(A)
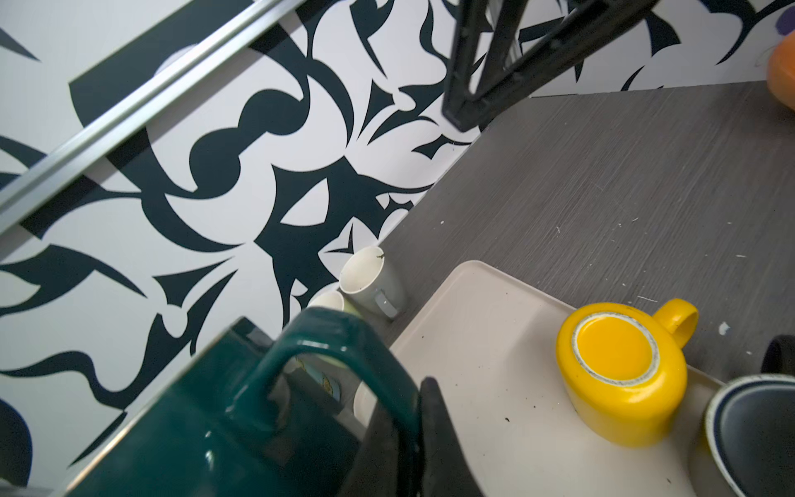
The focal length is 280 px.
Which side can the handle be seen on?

Right

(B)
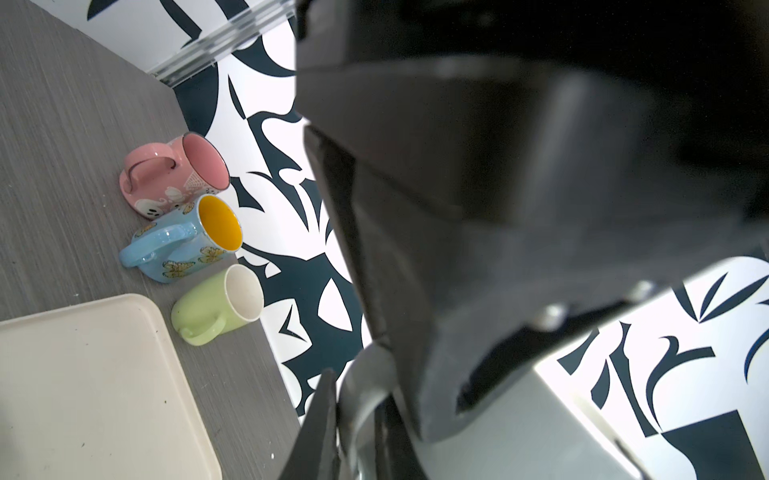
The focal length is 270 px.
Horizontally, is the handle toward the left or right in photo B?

Left

